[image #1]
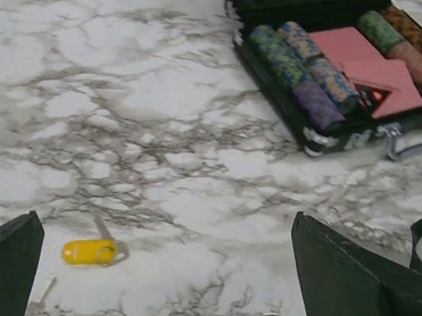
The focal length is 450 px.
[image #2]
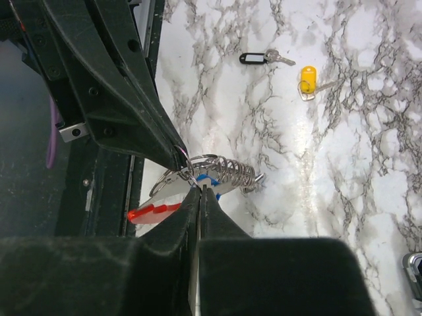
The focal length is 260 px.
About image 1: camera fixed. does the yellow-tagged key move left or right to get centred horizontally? right
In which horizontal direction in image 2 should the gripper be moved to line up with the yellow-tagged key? right
